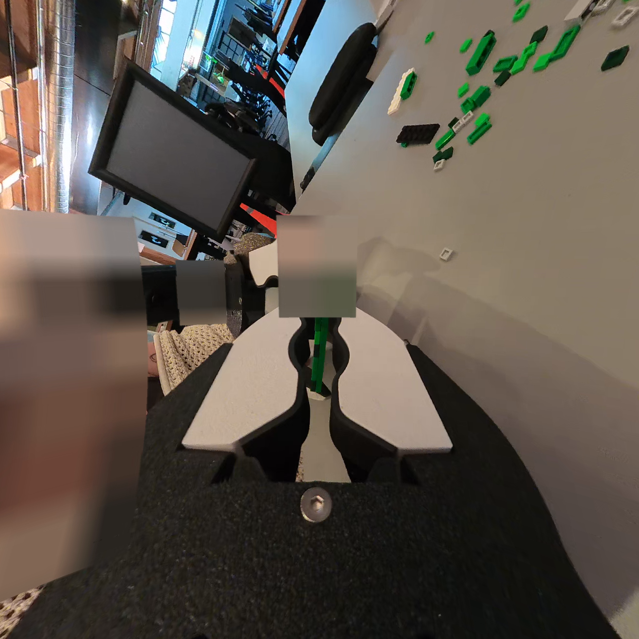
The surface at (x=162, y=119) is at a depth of 59.4 centimeters.
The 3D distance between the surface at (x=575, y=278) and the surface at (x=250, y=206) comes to 75.6 centimeters.
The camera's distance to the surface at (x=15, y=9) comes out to 307.9 centimeters.
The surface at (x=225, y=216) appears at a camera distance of 70.9 centimeters.
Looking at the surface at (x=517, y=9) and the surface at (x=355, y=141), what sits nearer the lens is the surface at (x=517, y=9).
